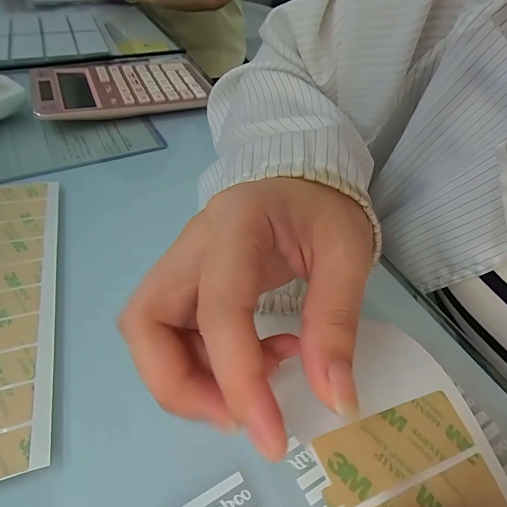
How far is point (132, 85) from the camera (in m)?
0.39
